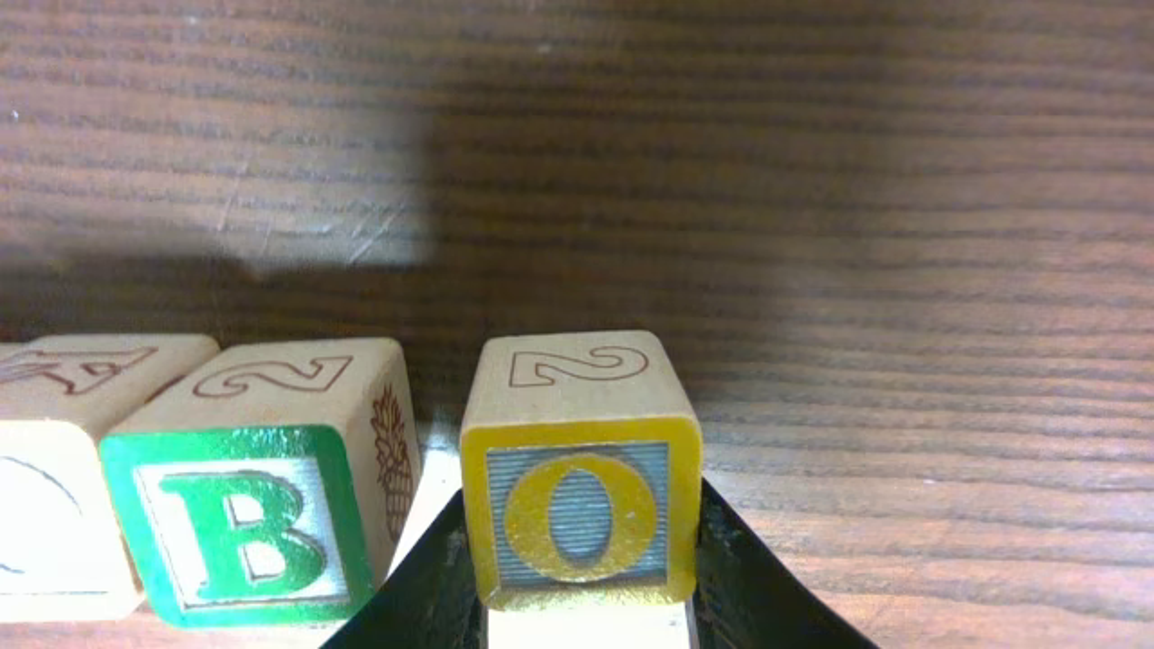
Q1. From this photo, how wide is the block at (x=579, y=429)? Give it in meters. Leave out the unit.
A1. 0.032

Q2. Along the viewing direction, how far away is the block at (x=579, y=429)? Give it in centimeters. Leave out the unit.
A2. 7.6

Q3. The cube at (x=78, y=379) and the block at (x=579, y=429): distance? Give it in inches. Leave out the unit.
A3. 2.7

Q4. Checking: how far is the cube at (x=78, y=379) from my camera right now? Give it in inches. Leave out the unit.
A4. 3.1

